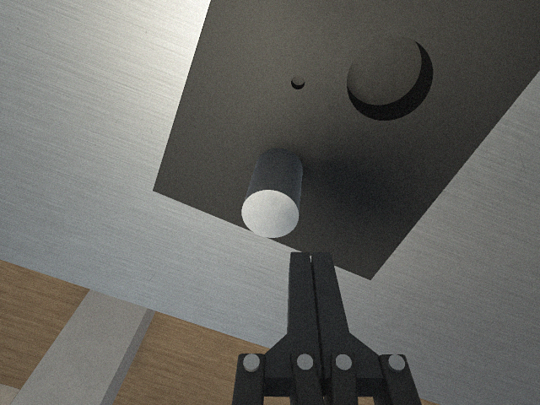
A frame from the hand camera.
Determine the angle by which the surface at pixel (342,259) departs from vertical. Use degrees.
~90 deg.

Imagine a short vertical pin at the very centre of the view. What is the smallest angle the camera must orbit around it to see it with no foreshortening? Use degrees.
~58 deg.

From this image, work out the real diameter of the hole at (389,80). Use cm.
~4 cm.

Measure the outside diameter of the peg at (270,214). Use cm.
~3 cm.

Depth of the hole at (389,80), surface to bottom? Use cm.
~3 cm.

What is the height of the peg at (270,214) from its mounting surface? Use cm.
~5 cm.

